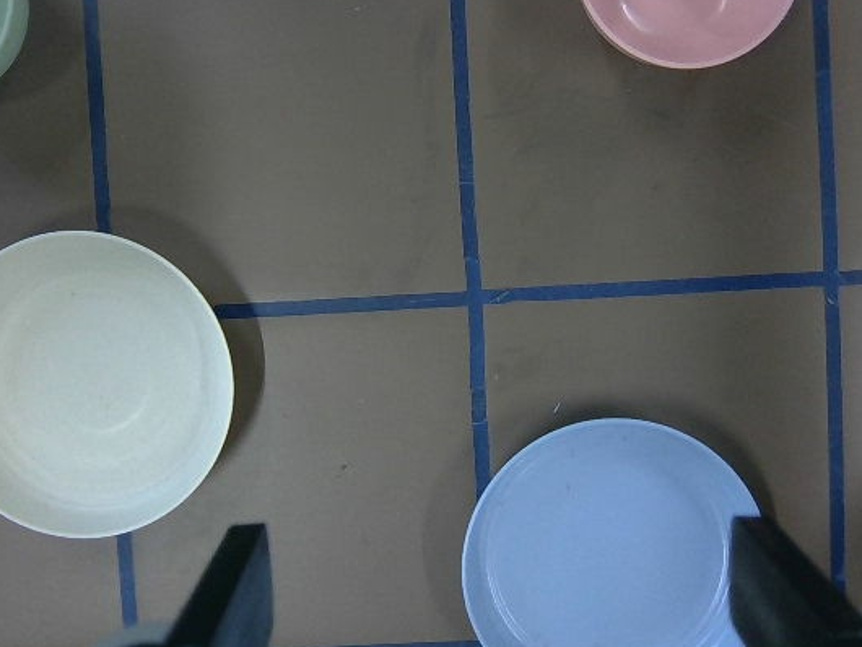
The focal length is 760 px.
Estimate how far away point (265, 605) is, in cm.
14.3
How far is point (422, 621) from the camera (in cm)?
51.8
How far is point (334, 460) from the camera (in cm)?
51.3
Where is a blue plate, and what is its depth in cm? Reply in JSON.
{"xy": [617, 542], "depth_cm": 51.0}
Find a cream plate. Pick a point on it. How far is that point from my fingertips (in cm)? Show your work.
Where the fingertips would meet: at (495, 539), depth ~ 16.0 cm
Cream plate: at (78, 382), depth ~ 50.6 cm
Ahead = object depth - fingertip depth = 50.6 - 16.0 = 34.6 cm
Right of the fingertips ~ -25.3 cm
Down from the fingertips ~ 2.0 cm
Straight-line distance = sqrt(ahead**2 + right**2 + down**2) = sqrt(34.6**2 + (-25.3)**2 + 2.0**2) = 42.9 cm
